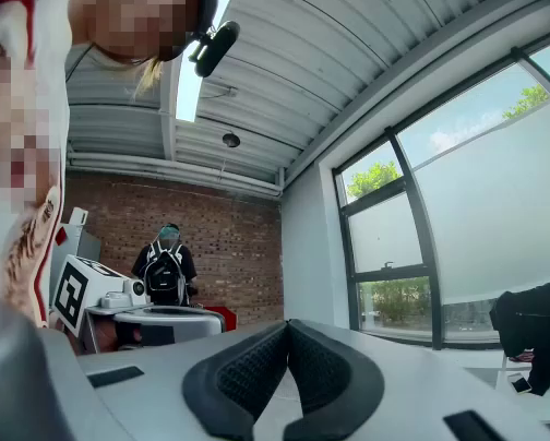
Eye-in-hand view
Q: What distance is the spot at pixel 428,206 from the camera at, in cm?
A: 117.6 centimetres
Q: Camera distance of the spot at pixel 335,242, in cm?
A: 191.5 centimetres
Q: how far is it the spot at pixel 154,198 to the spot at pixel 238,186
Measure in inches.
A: 51.5 inches
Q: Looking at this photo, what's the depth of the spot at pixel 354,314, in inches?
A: 64.3 inches
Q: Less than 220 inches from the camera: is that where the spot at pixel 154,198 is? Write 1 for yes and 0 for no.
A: 1
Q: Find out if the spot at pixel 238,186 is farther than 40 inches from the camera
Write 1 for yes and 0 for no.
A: 1
